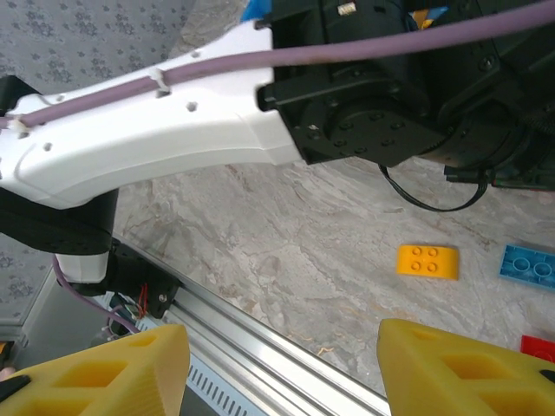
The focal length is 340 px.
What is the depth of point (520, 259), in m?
0.31
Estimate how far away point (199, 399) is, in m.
0.47
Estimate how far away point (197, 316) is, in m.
0.51
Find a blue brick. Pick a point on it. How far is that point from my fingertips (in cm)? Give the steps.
Where the fingertips would meet: pixel (282, 336), depth ≈ 9.3 cm
Blue brick: pixel (529, 264), depth ≈ 30.9 cm
Forward = object depth − fingertip depth = 30.9 − 9.3 = 21.6 cm
Right of the fingertips ≈ 23.0 cm
Down from the fingertips ≈ 1.7 cm
Total distance = √(forward² + right² + down²) = √(21.6² + 23.0² + 1.7²) = 31.6 cm
